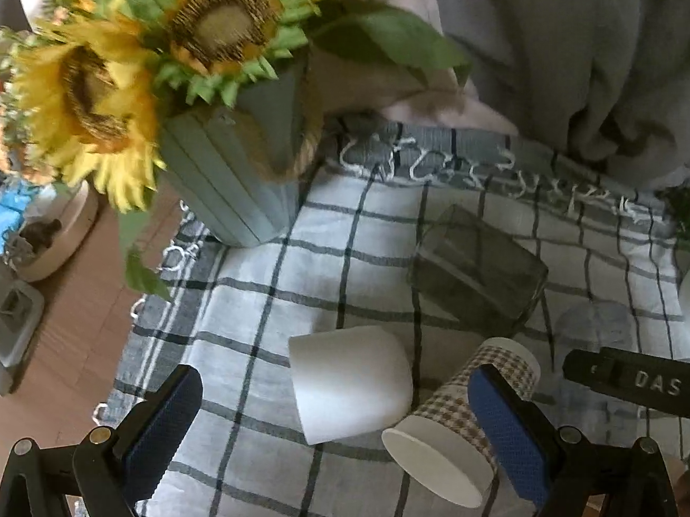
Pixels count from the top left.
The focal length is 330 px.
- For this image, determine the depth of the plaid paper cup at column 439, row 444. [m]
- 0.133 m
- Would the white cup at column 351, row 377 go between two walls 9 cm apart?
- yes
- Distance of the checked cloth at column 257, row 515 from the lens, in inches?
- 6.6 in
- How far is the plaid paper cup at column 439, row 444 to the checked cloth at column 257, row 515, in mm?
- 134 mm
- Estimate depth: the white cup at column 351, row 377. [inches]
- 6.4 in
